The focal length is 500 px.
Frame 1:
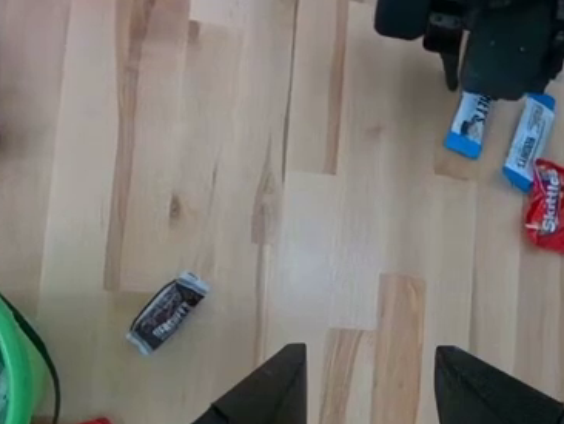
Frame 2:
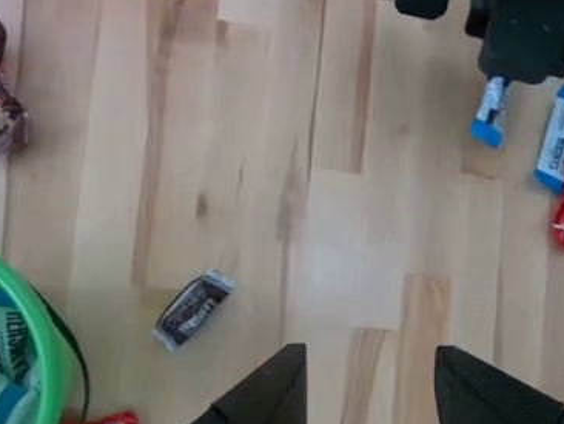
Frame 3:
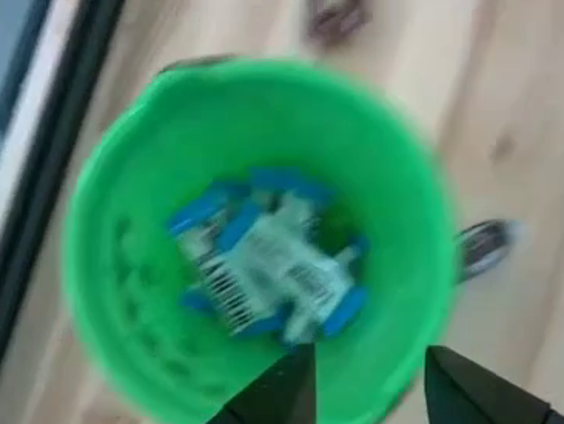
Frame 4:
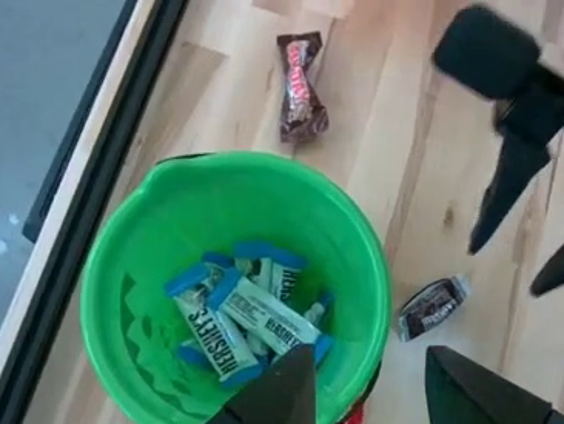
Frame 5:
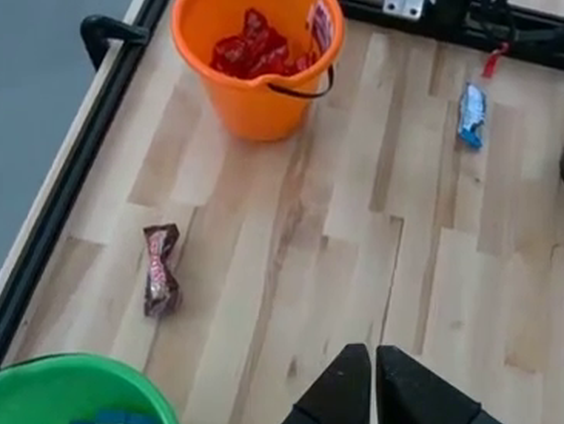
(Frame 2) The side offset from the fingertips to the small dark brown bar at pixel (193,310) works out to 11.2cm left.
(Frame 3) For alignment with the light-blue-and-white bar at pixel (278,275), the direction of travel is left.
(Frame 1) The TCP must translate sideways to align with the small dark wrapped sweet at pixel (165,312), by 13.2cm left.
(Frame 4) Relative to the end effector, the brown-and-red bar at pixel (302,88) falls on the left.
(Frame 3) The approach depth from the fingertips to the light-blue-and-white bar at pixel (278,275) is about 18.3cm.
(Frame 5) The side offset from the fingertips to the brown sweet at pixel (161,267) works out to 17.9cm left.
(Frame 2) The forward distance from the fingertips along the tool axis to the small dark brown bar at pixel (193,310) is 24.8cm.
